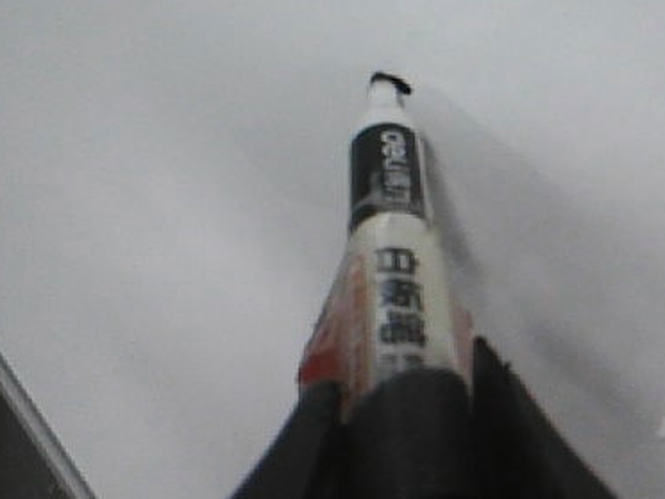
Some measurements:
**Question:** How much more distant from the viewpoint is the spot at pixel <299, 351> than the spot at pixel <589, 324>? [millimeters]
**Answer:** The spot at pixel <299, 351> is farther by 59 mm.

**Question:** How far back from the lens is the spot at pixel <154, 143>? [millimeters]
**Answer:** The spot at pixel <154, 143> sits about 253 mm away.

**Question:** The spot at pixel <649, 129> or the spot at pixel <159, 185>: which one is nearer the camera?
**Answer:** The spot at pixel <649, 129>, by the look of it.

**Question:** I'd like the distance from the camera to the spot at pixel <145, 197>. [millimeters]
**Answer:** Around 258 mm.

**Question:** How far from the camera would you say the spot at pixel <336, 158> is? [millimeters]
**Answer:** Looks like 207 mm.

